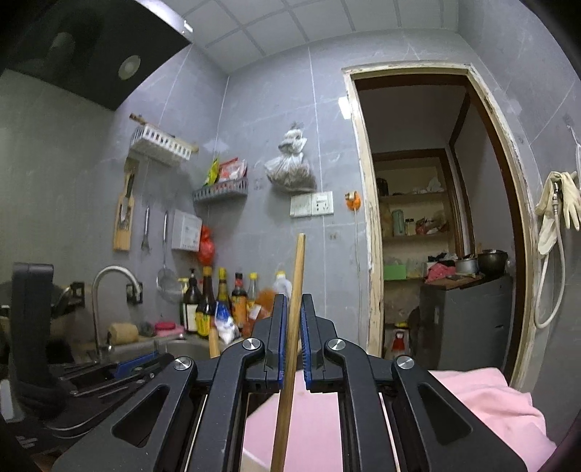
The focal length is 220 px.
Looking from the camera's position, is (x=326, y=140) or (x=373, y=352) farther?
(x=326, y=140)

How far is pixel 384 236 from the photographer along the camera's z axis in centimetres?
193.1

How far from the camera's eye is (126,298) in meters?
0.630

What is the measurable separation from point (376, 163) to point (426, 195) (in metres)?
0.601

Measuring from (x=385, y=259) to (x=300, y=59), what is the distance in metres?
1.766

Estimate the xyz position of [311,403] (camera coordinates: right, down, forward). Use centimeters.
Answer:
(4.3, 29.4, 32.7)

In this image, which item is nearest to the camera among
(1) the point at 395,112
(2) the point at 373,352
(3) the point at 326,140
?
(2) the point at 373,352

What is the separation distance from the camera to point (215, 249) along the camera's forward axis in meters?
1.026

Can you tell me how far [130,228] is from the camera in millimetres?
664

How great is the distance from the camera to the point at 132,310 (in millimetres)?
644

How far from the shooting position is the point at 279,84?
3.310 feet

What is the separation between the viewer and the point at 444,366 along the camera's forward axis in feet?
2.736

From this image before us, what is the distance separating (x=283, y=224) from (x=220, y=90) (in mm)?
1025

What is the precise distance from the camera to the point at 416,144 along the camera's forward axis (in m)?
1.778

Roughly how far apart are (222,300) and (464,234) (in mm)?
1957

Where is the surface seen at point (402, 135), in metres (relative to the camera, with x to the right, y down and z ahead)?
(1.080, -1.004, 1.740)

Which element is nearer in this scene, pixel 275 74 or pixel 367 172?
pixel 367 172

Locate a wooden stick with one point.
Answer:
(295, 291)
